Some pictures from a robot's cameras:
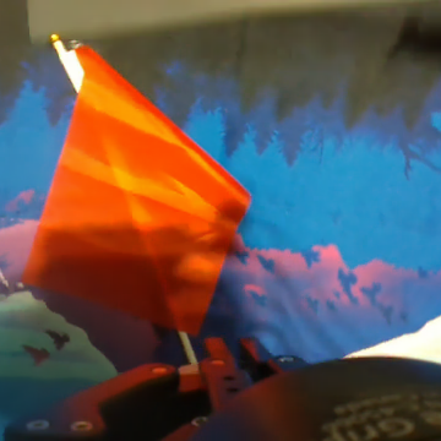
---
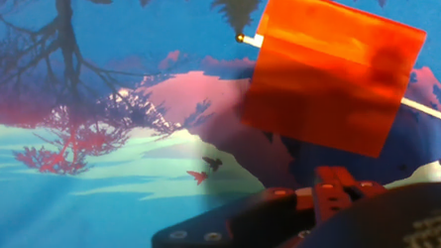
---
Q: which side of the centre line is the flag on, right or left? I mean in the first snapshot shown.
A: left
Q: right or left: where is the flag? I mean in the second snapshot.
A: right
